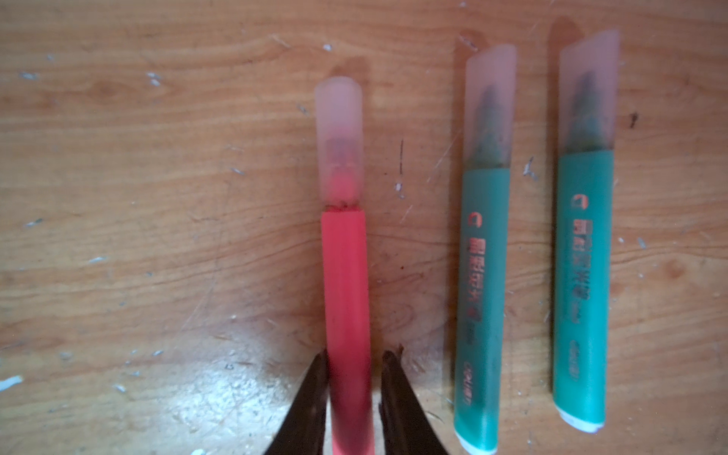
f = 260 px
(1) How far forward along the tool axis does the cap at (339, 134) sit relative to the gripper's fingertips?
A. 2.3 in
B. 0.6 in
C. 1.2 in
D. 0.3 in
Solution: C
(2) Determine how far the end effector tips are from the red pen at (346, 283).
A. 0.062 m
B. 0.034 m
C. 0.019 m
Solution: B
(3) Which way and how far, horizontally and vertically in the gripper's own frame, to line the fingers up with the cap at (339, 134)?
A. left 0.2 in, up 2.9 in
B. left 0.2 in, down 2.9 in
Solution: A
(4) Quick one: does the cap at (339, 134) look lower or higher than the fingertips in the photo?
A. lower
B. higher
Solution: B
